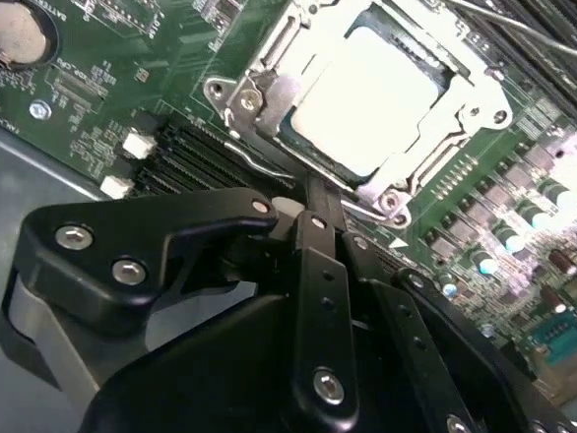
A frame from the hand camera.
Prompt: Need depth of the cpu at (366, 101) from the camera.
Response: 14.3 cm

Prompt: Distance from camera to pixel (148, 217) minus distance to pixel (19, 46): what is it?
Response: -5.0 cm

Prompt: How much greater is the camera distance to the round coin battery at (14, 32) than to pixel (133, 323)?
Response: 6.5 cm

